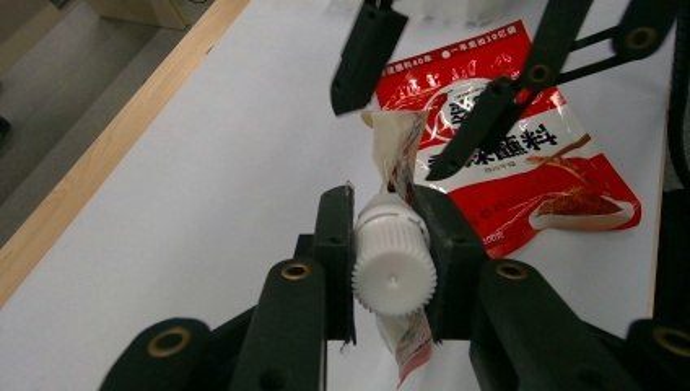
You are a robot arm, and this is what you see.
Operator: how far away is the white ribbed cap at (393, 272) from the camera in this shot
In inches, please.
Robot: I'd say 3.1 in.
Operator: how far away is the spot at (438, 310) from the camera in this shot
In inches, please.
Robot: I'd say 3.1 in.
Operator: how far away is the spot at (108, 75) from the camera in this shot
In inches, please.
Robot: I'd say 59.4 in.
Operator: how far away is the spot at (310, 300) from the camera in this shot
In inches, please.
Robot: I'd say 2.5 in.
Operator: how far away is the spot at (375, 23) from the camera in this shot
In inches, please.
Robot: I'd say 4.7 in.
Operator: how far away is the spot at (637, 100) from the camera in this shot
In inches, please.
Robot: I'd say 12.2 in.
